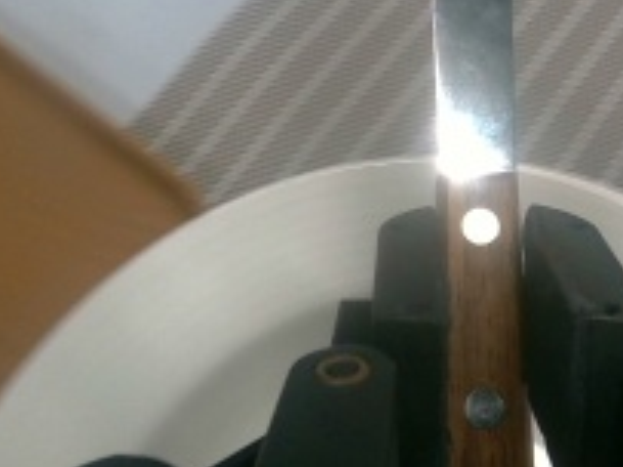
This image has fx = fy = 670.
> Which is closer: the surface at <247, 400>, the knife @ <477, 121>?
The knife @ <477, 121> is closest.
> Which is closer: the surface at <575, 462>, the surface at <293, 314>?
The surface at <575, 462> is closest.
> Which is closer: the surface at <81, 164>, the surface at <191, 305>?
The surface at <191, 305> is closest.
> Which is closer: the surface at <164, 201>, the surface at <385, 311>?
The surface at <385, 311> is closest.
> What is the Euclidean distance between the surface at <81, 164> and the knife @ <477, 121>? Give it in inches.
Somewhere around 5.8 inches.
